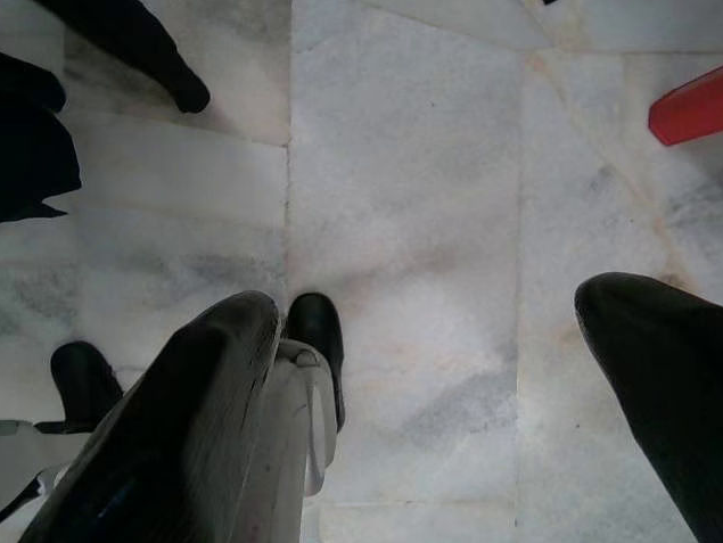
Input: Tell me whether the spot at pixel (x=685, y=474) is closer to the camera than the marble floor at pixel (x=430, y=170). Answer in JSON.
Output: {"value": true}
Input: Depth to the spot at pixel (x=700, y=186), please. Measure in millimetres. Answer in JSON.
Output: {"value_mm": 663}
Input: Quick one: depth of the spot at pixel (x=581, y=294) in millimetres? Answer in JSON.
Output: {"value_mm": 102}
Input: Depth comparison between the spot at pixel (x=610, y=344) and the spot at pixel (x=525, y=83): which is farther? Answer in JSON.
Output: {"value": "spot at pixel (x=525, y=83)"}
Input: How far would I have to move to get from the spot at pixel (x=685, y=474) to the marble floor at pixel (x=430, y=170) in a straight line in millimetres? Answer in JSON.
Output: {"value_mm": 585}
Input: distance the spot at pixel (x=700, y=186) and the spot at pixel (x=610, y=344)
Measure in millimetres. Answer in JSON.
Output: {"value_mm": 739}
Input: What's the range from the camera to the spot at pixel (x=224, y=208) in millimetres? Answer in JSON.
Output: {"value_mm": 619}
